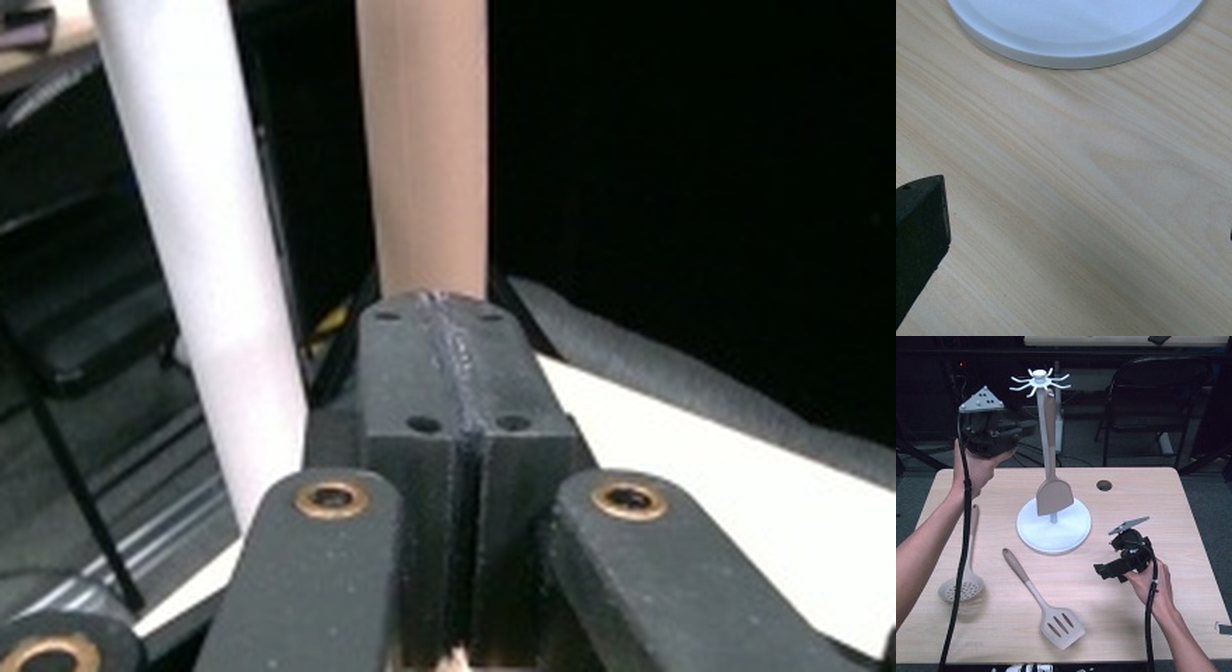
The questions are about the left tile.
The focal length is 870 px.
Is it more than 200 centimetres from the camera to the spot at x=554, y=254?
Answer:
No
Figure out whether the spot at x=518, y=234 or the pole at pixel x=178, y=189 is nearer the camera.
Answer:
The pole at pixel x=178, y=189 is nearer the lens.
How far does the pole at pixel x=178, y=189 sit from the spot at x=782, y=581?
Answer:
I'd say 48.9 centimetres.
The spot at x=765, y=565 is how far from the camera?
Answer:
Estimated at 53.3 centimetres.
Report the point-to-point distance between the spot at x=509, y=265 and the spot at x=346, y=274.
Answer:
roughly 33.5 centimetres
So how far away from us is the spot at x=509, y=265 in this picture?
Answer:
The camera is 174.9 centimetres from the spot at x=509, y=265.
